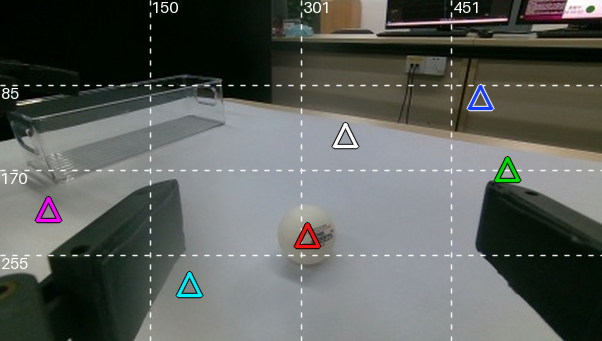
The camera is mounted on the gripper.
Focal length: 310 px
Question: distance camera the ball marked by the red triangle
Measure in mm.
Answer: ~198 millimeters.

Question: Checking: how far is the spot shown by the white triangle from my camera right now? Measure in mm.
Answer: ~454 millimeters.

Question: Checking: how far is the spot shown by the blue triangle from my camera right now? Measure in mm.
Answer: ~1371 millimeters.

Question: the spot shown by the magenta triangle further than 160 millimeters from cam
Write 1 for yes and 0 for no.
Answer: 1

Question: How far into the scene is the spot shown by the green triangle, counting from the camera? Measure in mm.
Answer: ~341 millimeters.

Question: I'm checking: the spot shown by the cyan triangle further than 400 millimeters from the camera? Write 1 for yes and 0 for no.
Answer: 0

